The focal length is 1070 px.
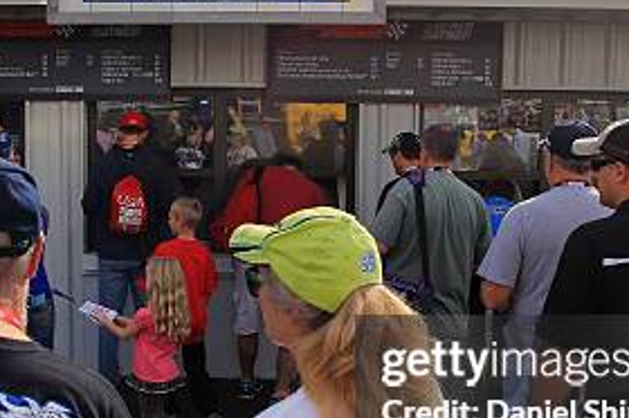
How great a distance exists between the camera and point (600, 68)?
7.71 metres

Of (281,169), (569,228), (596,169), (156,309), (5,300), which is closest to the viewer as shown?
(5,300)

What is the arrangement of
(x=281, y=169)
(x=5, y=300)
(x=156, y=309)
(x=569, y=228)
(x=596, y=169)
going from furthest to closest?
(x=281, y=169) → (x=156, y=309) → (x=569, y=228) → (x=596, y=169) → (x=5, y=300)

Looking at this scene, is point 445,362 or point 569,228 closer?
point 569,228

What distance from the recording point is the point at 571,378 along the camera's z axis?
3517 millimetres

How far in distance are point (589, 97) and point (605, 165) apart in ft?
15.0

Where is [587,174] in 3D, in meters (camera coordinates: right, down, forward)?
(1.06, -0.14, 4.28)

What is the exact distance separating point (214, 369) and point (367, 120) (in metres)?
2.11

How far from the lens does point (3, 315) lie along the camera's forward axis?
1816mm

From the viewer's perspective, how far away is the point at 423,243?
5519mm

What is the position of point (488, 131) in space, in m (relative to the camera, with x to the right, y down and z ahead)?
(1.24, -0.55, 7.80)

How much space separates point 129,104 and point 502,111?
2669 mm

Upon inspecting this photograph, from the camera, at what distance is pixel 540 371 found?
345cm

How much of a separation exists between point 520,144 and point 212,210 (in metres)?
2.32

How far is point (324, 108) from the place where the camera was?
7716 millimetres

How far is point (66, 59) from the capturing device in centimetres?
742

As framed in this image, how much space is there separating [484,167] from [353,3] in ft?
6.23

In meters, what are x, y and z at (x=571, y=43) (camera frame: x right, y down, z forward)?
(1.80, -1.16, 7.69)

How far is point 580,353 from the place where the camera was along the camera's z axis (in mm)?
3447

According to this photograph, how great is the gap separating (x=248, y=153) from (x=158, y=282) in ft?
7.67

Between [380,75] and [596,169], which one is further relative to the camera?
[380,75]

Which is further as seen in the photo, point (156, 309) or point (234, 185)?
point (234, 185)

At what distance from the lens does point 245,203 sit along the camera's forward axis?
6.80 m
